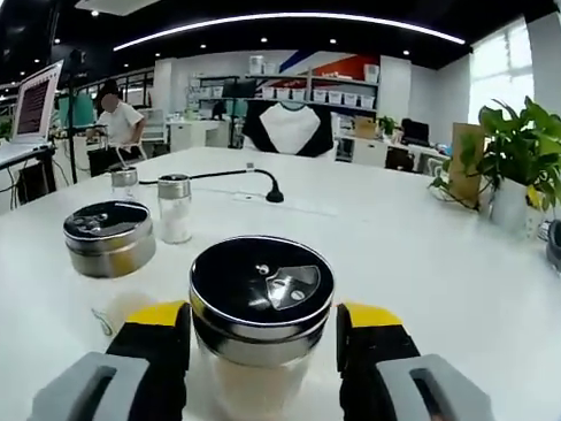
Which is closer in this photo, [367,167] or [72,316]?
[72,316]

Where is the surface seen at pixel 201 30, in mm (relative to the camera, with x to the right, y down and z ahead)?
(-1600, -3776, 3865)

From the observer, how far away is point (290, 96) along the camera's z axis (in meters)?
4.631

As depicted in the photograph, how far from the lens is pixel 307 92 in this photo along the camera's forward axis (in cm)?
442.8

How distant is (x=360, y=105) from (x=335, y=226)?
4595mm

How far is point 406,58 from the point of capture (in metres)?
3.726

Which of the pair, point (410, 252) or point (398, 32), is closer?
point (410, 252)

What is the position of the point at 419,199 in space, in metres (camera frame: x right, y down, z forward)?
(0.382, -0.025, 0.590)

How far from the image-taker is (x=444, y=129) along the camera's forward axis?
3703mm

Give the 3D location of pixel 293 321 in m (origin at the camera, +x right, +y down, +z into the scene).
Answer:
(0.004, 0.033, 0.066)

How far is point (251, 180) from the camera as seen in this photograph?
2.051 feet

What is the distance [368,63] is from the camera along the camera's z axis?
4153 mm

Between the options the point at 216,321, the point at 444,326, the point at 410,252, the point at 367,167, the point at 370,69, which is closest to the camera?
the point at 216,321

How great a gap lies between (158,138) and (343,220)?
3.469m

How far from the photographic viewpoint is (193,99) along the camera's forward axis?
16.915ft

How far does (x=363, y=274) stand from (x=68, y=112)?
1.964m

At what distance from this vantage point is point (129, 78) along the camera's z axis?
4575mm

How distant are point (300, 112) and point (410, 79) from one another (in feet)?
14.115

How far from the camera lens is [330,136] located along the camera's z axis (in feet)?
3.936

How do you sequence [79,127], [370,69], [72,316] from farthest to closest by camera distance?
1. [370,69]
2. [79,127]
3. [72,316]

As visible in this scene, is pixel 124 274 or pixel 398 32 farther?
pixel 398 32

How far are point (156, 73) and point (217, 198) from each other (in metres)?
6.247

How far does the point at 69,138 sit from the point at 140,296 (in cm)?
189.8
